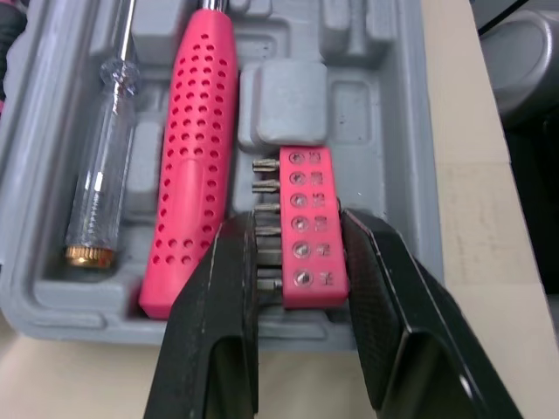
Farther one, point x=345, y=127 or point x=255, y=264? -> Point x=345, y=127
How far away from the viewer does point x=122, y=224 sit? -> About 111 millimeters
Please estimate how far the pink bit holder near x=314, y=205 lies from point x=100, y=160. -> About 68 millimeters
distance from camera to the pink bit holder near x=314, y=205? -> About 97 millimeters
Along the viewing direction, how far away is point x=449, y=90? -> About 145 millimeters
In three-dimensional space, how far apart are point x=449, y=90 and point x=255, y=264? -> About 118 millimeters
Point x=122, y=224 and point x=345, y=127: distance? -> About 85 millimeters
